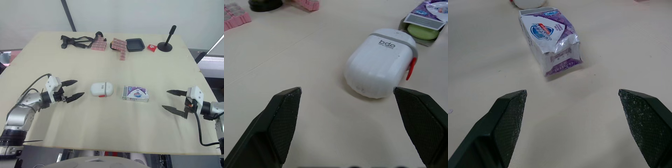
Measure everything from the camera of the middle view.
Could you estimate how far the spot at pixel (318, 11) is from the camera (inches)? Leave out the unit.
13.0

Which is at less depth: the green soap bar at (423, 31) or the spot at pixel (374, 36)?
spot at pixel (374, 36)

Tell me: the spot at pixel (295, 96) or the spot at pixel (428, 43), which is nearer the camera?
spot at pixel (295, 96)

